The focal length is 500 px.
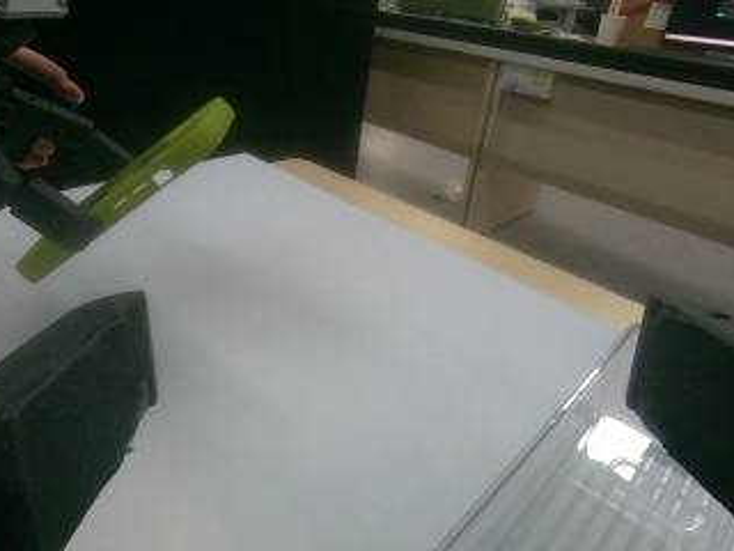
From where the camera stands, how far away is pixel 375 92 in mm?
2048

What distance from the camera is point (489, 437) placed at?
306mm

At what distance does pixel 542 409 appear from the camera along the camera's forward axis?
33.1cm

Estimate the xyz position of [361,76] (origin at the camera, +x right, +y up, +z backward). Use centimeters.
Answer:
(-1.8, 57.7, -145.0)

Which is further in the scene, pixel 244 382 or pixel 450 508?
pixel 244 382

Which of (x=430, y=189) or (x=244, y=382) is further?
(x=430, y=189)

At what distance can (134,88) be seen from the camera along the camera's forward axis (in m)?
1.137

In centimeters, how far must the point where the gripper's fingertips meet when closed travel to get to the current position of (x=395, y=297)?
31.6

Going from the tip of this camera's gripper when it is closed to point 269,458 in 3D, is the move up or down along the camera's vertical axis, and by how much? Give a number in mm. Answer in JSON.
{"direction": "down", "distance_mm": 95}

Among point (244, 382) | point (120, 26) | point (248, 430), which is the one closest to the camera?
point (248, 430)

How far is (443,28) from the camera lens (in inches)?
48.44

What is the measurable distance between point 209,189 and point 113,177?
253 mm

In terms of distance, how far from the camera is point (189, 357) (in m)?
0.337

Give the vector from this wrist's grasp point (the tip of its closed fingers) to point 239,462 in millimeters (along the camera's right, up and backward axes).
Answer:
(-73, -96, -157)

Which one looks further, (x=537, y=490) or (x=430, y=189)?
(x=430, y=189)

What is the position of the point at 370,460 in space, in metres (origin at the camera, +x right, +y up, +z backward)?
(0.002, -0.104, -0.282)

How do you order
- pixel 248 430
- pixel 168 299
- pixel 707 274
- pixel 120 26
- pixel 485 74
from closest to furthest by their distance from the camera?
pixel 248 430 → pixel 168 299 → pixel 120 26 → pixel 485 74 → pixel 707 274

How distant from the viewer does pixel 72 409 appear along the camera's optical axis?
6.3cm

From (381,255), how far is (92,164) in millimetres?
263

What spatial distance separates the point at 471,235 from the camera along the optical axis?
60.0 centimetres

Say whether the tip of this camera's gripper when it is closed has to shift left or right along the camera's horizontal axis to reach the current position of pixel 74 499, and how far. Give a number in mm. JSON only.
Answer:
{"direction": "left", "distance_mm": 42}

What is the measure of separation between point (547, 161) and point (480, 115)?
28.2 cm

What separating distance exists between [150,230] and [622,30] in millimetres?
1692

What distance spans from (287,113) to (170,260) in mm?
1291

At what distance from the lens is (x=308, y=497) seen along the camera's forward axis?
257mm

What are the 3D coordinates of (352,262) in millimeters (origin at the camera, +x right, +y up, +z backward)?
(-15, 12, -471)

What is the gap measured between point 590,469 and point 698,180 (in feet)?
4.709
